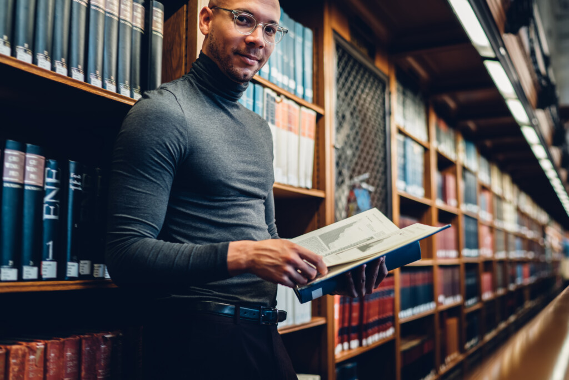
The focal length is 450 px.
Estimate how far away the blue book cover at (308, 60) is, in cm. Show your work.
Edge pixels: (308, 28), (308, 101)
Actual size ≈ 31.1 cm
Apparent size = 101 − 28 = 73 px
Distance = focal length × actual size / apparent size = 450 × 31.1 / 73 = 191.7 cm
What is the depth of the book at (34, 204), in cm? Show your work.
Edge pixels: (35, 145), (29, 280)
Actual size ≈ 28.0 cm
Apparent size = √((35 − 29)² + (280 − 145)²) = 135 px
Distance = focal length × actual size / apparent size = 450 × 28.0 / 135 = 93.3 cm
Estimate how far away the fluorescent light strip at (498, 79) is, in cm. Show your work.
Edge pixels: (490, 60), (512, 98)
Actual size ≈ 24.8 cm
Apparent size = √((512 − 490)² + (98 − 60)²) = 44 px
Distance = focal length × actual size / apparent size = 450 × 24.8 / 44 = 253.6 cm
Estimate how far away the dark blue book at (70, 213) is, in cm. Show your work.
Edge pixels: (73, 160), (70, 280)
Actual size ≈ 26.3 cm
Apparent size = √((73 − 70)² + (280 − 160)²) = 120 px
Distance = focal length × actual size / apparent size = 450 × 26.3 / 120 = 98.6 cm
